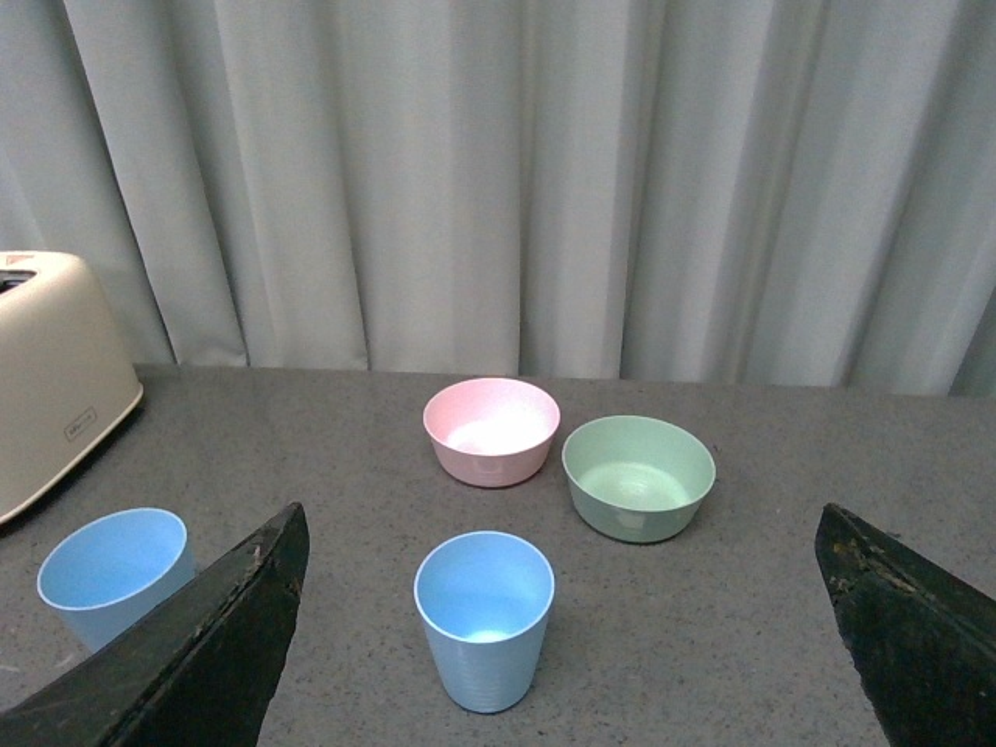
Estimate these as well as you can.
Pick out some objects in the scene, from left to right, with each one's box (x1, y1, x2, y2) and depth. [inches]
1. cream toaster: [0, 252, 143, 524]; 21.0 in
2. gray curtain: [0, 0, 996, 395]; 24.6 in
3. blue cup: [37, 507, 195, 652]; 14.8 in
4. blue cup: [414, 531, 554, 713]; 15.5 in
5. pink bowl: [423, 378, 560, 487]; 23.6 in
6. green bowl: [562, 416, 716, 543]; 21.2 in

